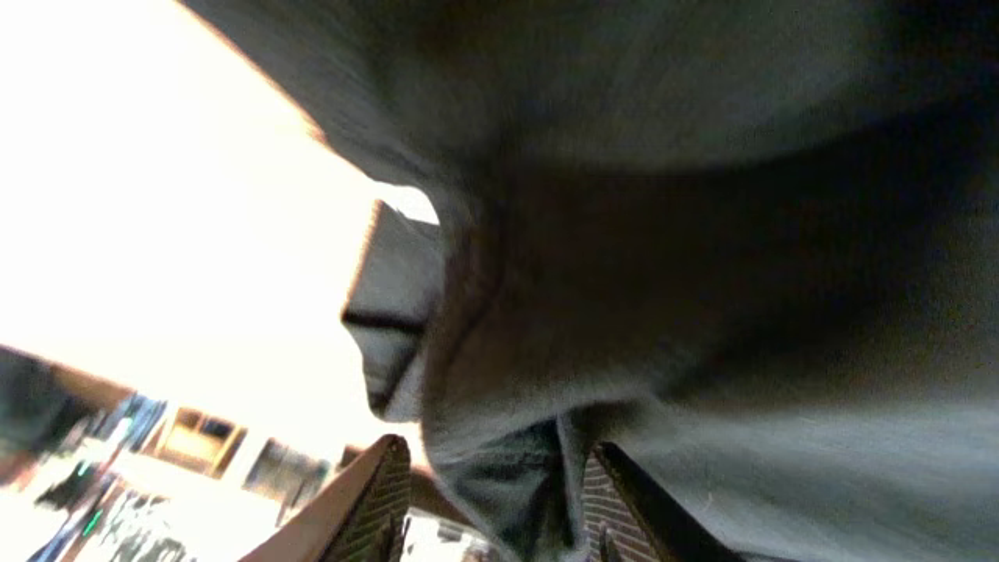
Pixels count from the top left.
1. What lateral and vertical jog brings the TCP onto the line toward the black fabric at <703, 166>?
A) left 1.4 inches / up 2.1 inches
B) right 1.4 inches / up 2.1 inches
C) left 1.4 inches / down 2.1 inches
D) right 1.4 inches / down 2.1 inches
B
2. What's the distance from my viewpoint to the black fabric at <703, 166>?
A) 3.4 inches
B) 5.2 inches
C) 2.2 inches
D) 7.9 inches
A
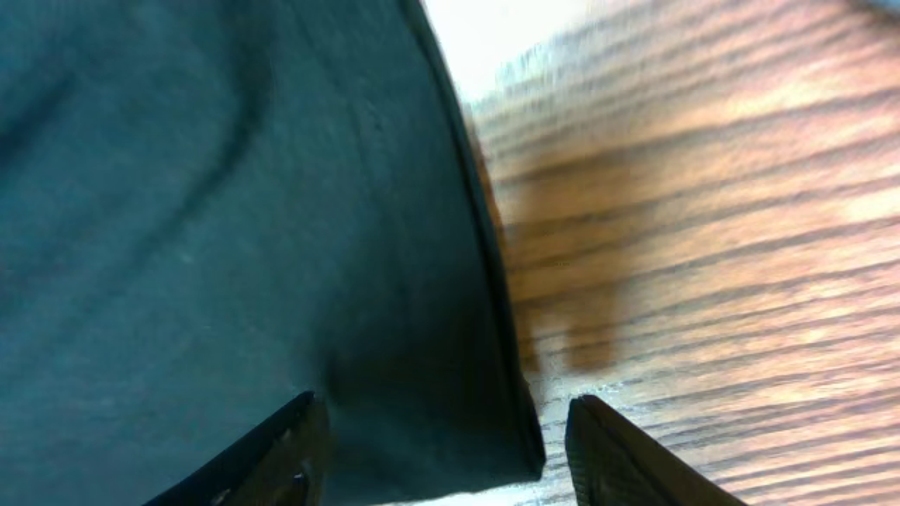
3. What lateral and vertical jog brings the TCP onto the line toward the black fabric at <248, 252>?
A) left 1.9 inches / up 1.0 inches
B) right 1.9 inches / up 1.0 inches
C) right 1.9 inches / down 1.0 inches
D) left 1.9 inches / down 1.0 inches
A
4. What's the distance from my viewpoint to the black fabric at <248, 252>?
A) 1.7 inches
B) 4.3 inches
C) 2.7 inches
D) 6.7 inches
B
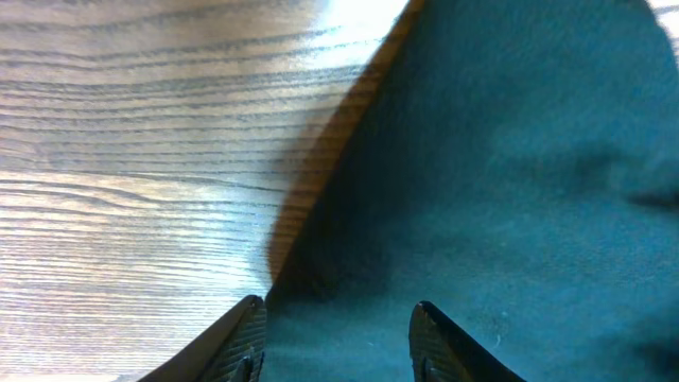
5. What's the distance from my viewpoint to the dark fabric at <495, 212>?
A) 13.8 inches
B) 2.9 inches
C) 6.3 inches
C
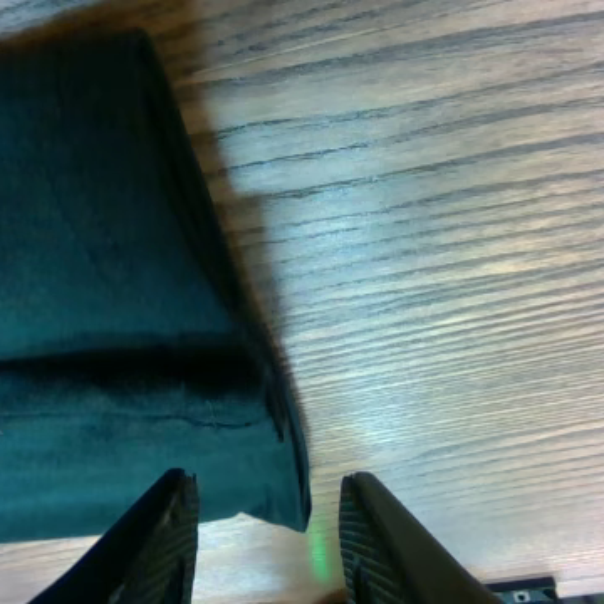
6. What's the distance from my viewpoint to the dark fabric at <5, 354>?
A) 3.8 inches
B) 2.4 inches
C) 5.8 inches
C
